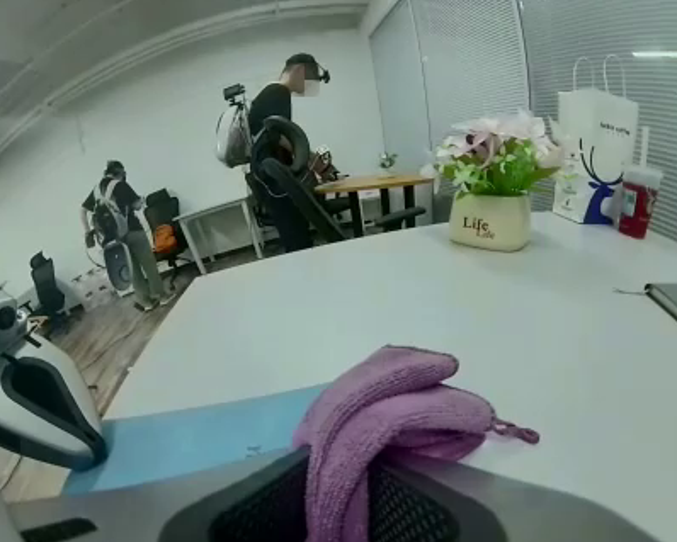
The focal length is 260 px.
The distance between the lens and pixel (529,381) is 13.8 centimetres.
Pixel (315,435) lies at roughly 8.7 centimetres from the camera.
Between pixel (451,293) and pixel (400,517), the one closer to the camera is pixel (400,517).
The depth of pixel (341,281) is 33.0 centimetres.
A straight line from pixel (369,279) to pixel (451,293) would be 10.2 centimetres long.
As far as I can tell, pixel (385,209) is 241.3 centimetres from the camera.
